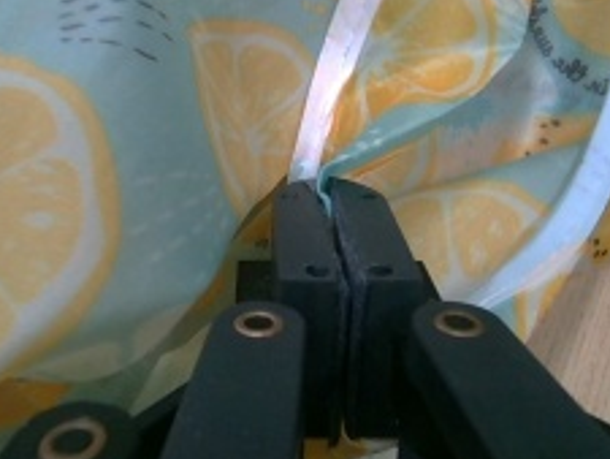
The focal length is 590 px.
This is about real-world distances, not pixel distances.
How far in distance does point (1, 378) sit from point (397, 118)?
8.2cm

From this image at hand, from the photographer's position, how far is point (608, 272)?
0.155 meters

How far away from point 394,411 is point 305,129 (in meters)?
0.054

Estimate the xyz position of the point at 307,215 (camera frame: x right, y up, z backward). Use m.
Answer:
(0.000, 0.002, -0.095)

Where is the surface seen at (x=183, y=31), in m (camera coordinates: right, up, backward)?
(-0.019, 0.031, -0.091)

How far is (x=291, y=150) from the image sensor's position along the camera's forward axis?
0.365 feet

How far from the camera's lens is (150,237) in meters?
0.081

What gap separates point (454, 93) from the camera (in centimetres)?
13.2

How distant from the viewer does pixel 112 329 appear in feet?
0.257

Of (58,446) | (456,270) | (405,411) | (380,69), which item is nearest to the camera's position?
(58,446)

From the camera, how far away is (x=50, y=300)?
7.2 centimetres

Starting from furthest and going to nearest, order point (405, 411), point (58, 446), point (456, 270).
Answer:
1. point (456, 270)
2. point (405, 411)
3. point (58, 446)

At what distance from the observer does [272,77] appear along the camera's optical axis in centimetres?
11.5

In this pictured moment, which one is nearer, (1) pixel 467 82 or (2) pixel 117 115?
(2) pixel 117 115

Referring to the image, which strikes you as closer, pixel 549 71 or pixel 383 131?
pixel 383 131

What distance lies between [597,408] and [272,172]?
0.093 metres

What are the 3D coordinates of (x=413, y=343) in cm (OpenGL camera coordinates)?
(1.3, -1.3, -7.2)

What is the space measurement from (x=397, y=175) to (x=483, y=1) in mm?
49

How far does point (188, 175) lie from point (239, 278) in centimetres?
1.9

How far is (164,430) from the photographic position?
65 mm

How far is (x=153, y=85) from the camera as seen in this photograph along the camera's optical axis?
8.3cm

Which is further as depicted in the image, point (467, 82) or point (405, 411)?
point (467, 82)
